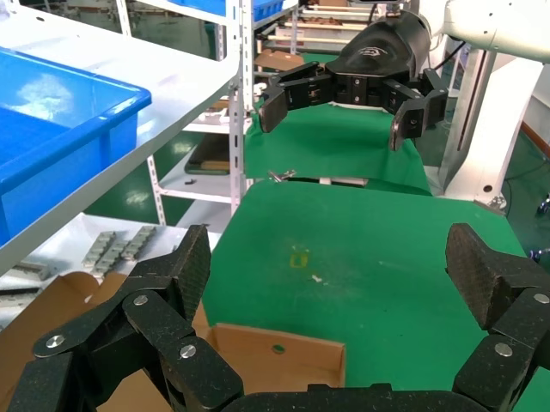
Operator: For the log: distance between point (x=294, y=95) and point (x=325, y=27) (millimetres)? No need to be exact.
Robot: Somewhere around 2767 mm.
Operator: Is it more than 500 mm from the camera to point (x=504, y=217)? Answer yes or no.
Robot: Yes
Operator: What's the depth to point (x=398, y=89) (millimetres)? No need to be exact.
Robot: The depth is 292 mm.
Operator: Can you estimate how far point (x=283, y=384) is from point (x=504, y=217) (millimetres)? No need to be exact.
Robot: Best guess: 610 mm.
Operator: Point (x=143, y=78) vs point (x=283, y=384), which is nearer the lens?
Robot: Point (x=283, y=384), I think.
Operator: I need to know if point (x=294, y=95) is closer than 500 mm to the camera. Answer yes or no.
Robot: Yes
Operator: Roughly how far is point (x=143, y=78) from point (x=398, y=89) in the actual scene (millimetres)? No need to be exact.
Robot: Around 453 mm, point to point.
